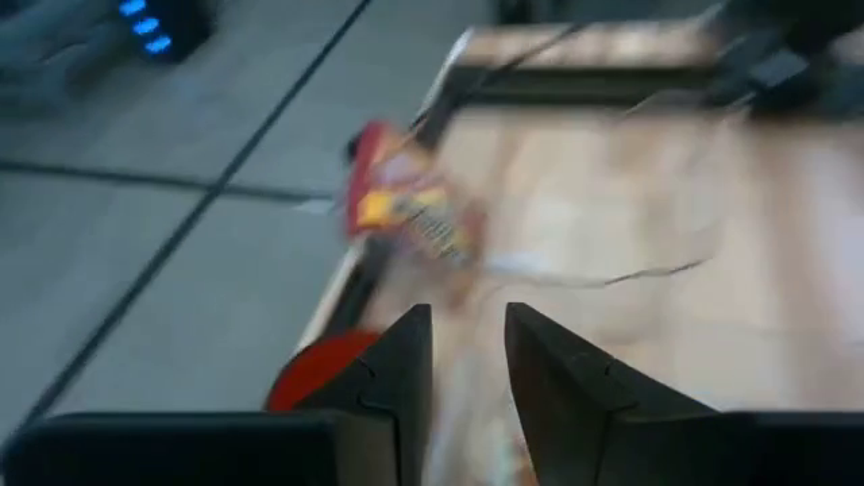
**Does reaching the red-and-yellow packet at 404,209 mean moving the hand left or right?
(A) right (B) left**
(B) left

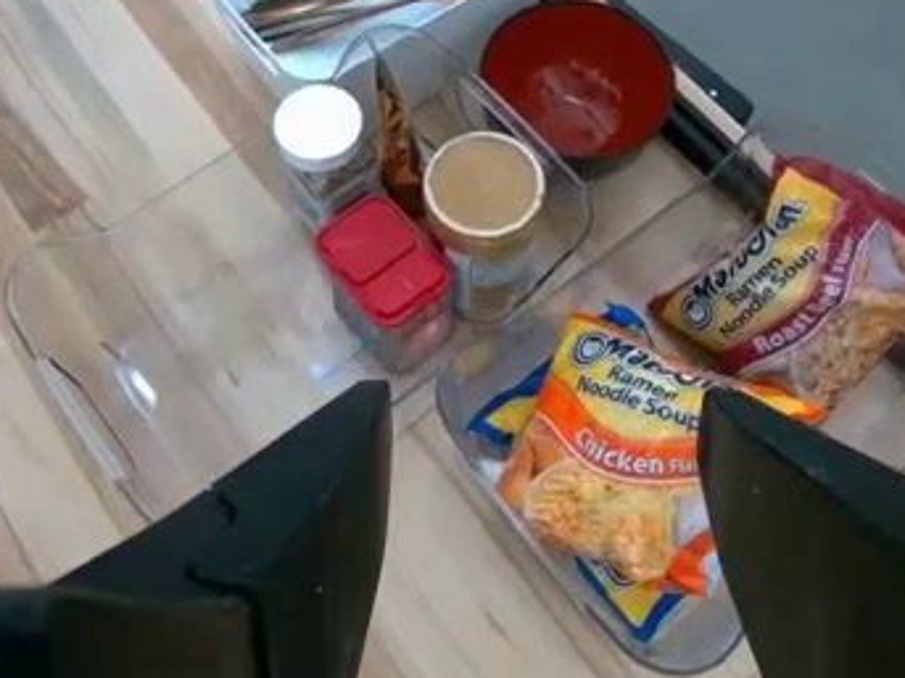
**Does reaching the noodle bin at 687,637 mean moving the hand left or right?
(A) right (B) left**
(A) right

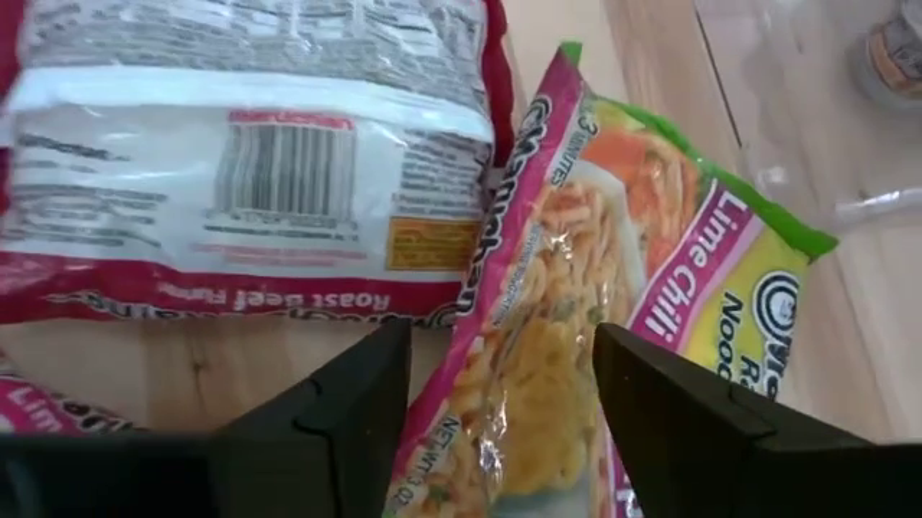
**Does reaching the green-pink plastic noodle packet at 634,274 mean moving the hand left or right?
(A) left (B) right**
(B) right

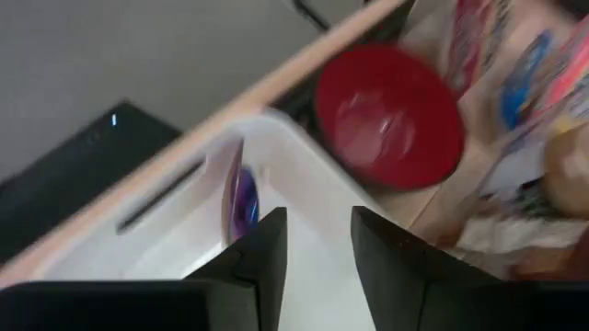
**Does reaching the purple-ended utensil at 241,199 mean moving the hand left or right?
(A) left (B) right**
(A) left

